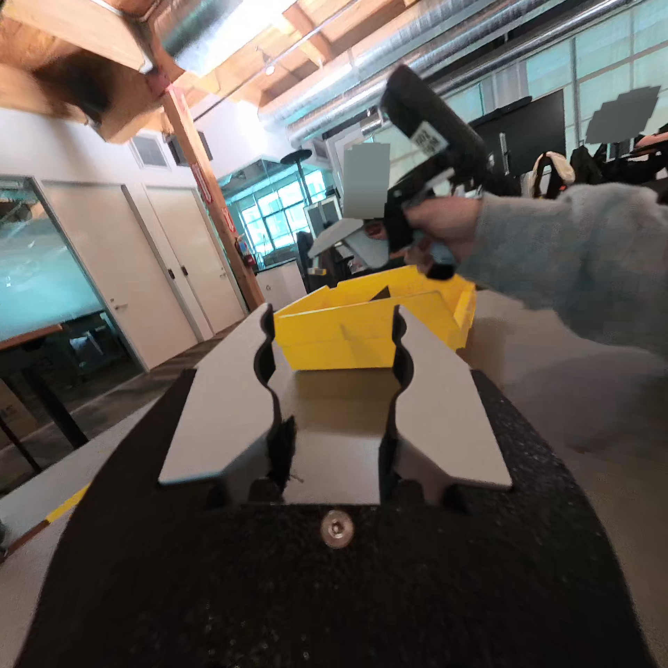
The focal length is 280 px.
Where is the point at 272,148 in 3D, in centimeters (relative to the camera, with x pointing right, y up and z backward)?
(-100.9, 305.5, -460.5)

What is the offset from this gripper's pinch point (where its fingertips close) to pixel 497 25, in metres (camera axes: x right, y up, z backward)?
(2.071, 3.892, -3.394)

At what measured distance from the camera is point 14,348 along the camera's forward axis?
1190 millimetres

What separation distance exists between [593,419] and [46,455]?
10.731 feet

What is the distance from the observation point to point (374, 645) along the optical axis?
0.125 ft

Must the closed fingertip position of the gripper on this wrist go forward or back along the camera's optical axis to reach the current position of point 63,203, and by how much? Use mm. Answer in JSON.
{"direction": "forward", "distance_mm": 3057}

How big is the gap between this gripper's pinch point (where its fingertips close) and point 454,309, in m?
0.373

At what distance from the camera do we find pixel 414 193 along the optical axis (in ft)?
0.819

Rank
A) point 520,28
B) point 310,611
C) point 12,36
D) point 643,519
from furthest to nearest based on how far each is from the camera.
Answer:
point 520,28 > point 12,36 > point 643,519 > point 310,611

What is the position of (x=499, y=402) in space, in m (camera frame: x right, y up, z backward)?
(0.047, -0.020, -0.080)

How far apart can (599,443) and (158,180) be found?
5.485m

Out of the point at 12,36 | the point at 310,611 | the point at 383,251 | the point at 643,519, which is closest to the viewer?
the point at 310,611

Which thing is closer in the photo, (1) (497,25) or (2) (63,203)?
(2) (63,203)

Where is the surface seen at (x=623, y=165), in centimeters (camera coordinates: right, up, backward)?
(318.4, 185.1, -307.7)

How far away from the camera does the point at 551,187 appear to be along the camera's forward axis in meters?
2.545

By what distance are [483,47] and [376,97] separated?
1.813 m

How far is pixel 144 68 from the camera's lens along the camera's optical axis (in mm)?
2875

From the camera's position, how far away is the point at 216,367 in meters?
0.091

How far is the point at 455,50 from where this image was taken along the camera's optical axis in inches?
149.68

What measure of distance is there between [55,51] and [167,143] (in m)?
1.594

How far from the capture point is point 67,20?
2.276 metres

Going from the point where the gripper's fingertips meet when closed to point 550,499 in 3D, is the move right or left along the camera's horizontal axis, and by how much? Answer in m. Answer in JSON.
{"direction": "right", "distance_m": 0.044}

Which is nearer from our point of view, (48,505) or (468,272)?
(468,272)

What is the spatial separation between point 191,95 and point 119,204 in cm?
191.7

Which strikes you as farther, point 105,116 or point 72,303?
point 105,116

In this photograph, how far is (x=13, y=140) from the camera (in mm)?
2877

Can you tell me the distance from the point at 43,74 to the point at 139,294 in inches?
97.21
